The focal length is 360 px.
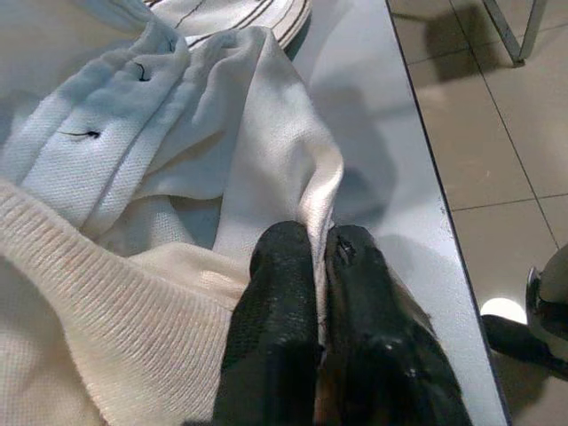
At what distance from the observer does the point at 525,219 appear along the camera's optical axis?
31.01 inches

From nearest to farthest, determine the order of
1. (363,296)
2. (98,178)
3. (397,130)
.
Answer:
(363,296) → (98,178) → (397,130)

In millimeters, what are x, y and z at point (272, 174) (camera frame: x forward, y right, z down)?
(108, -5, -12)

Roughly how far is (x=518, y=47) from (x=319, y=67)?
110.3cm

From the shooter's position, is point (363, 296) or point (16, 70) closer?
point (363, 296)

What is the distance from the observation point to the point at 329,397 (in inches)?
2.52

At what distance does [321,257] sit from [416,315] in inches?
1.25

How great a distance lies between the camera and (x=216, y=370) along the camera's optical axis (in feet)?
0.238

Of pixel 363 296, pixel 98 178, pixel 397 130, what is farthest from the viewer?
pixel 397 130

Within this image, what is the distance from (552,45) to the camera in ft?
3.148

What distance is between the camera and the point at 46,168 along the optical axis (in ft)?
0.279

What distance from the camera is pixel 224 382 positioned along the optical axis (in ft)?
0.185

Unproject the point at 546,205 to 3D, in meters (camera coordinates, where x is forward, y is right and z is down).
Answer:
(0.793, 0.565, -0.022)

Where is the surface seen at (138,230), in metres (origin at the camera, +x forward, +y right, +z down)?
(0.103, -0.043, 0.004)

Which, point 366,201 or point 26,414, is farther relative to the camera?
point 366,201

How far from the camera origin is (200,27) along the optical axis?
181mm

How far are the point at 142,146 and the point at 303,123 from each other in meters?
0.049

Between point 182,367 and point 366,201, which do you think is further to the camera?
point 366,201

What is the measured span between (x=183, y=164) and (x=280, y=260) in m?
0.057

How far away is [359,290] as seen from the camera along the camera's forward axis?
0.066 meters

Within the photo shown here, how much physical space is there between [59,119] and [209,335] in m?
0.070

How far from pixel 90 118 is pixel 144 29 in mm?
63

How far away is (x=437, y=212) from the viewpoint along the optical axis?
0.366ft
